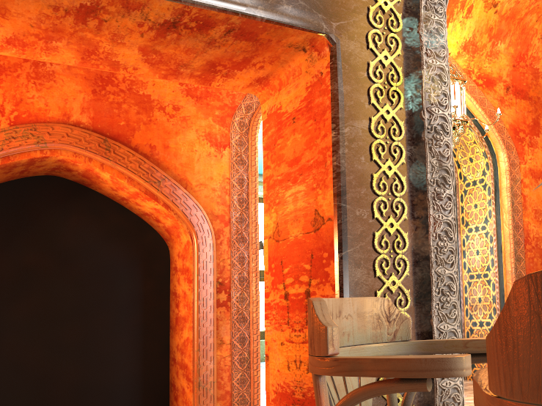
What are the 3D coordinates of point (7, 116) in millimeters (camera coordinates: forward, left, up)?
(6072, 2263, 745)

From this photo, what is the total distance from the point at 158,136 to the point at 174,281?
157cm

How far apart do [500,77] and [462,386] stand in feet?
20.1

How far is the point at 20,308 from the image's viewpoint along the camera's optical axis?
659 centimetres

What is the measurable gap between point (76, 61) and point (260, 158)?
970 centimetres

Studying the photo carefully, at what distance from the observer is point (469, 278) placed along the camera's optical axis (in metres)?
8.77

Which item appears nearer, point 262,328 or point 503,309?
point 503,309

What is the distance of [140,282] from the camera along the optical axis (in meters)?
7.05

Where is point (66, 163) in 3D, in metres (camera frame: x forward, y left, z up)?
(6.39, 1.89, 0.36)

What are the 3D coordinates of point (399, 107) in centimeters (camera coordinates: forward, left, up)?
(379, -77, 59)

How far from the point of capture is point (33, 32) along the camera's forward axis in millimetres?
3780

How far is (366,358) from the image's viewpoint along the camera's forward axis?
5.12ft

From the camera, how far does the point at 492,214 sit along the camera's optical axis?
27.6 ft

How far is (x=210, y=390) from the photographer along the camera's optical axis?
6.28m

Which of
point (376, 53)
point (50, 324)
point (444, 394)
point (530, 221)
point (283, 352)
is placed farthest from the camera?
point (530, 221)

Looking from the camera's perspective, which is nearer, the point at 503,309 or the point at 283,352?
the point at 503,309

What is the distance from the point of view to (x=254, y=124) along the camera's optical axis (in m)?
6.89

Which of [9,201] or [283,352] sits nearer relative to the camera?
[283,352]

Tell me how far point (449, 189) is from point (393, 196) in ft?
1.20

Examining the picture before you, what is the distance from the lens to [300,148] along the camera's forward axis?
4.04 m

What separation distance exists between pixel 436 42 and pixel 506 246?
5023mm

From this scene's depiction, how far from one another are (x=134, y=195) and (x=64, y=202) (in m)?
0.83

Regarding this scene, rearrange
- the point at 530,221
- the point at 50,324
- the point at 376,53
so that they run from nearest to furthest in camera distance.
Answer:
1. the point at 376,53
2. the point at 50,324
3. the point at 530,221
